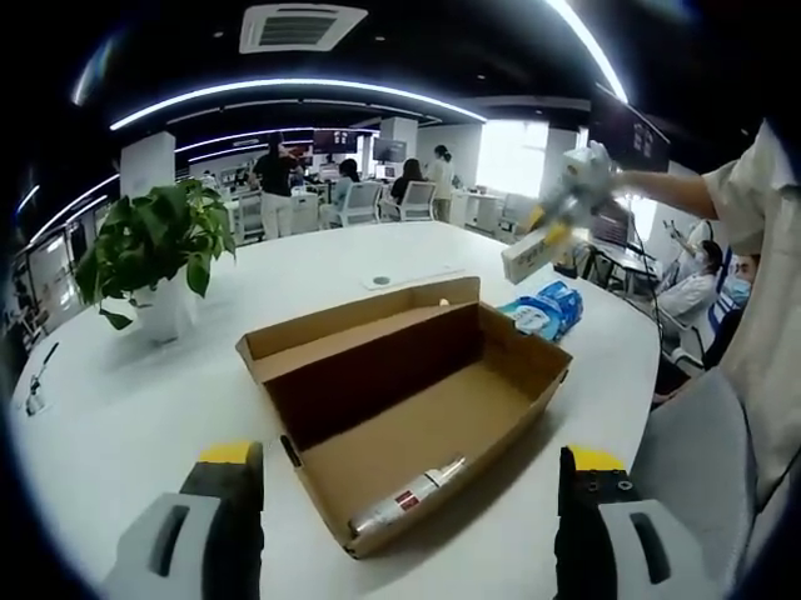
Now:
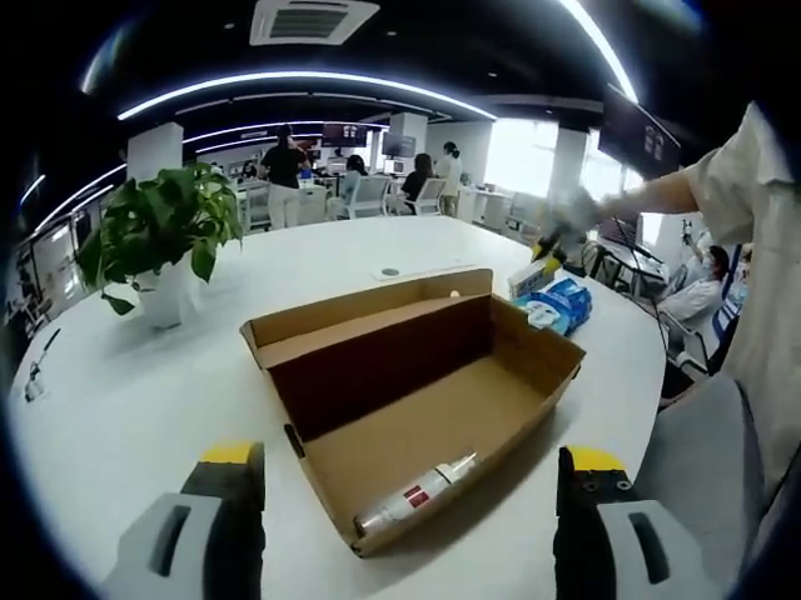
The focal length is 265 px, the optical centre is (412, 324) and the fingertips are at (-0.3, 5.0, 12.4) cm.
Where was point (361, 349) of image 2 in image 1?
[353, 360]
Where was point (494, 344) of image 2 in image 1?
[484, 351]
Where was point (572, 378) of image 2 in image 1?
[560, 382]
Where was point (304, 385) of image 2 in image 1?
[300, 397]
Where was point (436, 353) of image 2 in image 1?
[425, 361]
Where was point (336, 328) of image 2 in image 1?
[329, 339]
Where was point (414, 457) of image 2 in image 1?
[406, 462]
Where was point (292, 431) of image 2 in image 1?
[288, 442]
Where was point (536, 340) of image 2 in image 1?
[524, 346]
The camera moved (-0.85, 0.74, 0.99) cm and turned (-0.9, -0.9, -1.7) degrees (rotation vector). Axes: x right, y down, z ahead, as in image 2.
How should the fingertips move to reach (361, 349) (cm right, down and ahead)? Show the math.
In image 1: (353, 360)
Lens distortion: small
With the camera's turn undone = (353, 360) rotated by (0.9, 0.9, 1.7) degrees = (356, 354)
Disparity in x = 356 - 361 = -5 px, too small to triangulate
Estimated depth ≈ 24.6 cm
Right of the camera ≈ -4.9 cm
Down from the camera ≈ 2.4 cm
From the fingertips = (right, down, depth) - fingertips = (-4.9, 2.4, 24.6) - (-0.3, 5.0, 12.4) = (-4.6, -2.6, 12.2) cm
Between the fingers? no
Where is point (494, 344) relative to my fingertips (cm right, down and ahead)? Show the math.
In image 1: (484, 351)
Lens distortion: small
With the camera's turn undone = (484, 351) rotated by (0.9, 0.9, 1.7) degrees = (488, 349)
Disparity in x = 488 - 494 = -6 px, too small to triangulate
Estimated depth ≈ 36.0 cm
Right of the camera ≈ 11.6 cm
Down from the camera ≈ 2.8 cm
From the fingertips = (right, down, depth) - fingertips = (11.6, 2.8, 36.0) - (-0.3, 5.0, 12.4) = (11.9, -2.2, 23.6) cm
Between the fingers? no
